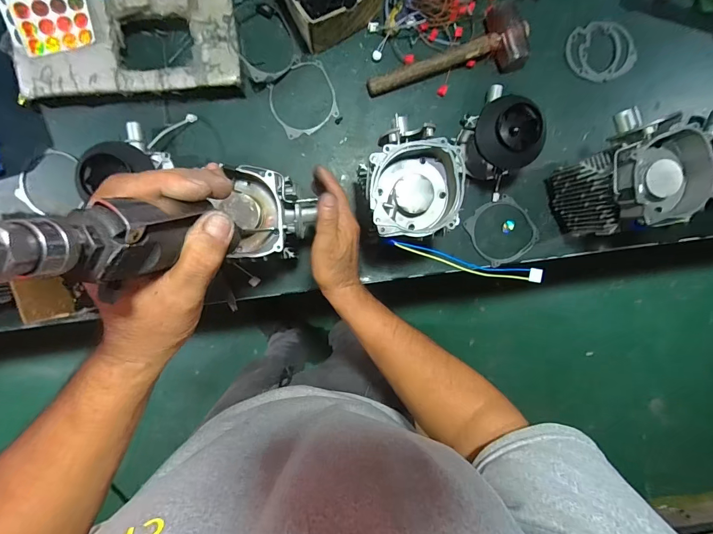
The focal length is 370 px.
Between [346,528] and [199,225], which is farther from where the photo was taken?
[199,225]

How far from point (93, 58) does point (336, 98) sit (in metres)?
0.378

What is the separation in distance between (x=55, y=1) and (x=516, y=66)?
0.744m

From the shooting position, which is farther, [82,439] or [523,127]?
[523,127]

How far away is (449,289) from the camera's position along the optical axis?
4.602ft

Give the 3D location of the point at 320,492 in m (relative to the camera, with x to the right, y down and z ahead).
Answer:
(-0.021, 0.130, 0.212)

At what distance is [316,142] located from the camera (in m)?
0.653

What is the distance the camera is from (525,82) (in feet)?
2.186

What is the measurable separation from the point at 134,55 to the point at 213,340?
1.039 meters

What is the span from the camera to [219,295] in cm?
64.7

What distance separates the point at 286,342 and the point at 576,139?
922mm

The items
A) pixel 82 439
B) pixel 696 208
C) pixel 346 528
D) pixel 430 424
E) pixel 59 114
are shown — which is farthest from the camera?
pixel 59 114

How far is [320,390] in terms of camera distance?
432 mm

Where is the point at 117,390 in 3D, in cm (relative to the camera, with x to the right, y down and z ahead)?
(-16.1, 8.3, 24.8)

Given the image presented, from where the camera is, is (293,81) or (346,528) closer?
(346,528)

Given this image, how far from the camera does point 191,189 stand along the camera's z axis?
0.218 metres

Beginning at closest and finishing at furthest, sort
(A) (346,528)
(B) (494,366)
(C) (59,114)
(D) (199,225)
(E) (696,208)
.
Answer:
(A) (346,528) → (D) (199,225) → (E) (696,208) → (C) (59,114) → (B) (494,366)

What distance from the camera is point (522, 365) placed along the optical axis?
1454 millimetres

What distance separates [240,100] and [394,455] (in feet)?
2.019

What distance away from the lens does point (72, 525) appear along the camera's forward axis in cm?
26.3

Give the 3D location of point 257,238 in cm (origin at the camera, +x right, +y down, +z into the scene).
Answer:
(-13.1, -3.8, 48.9)

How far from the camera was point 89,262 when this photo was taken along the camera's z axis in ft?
0.548

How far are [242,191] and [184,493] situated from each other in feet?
1.149
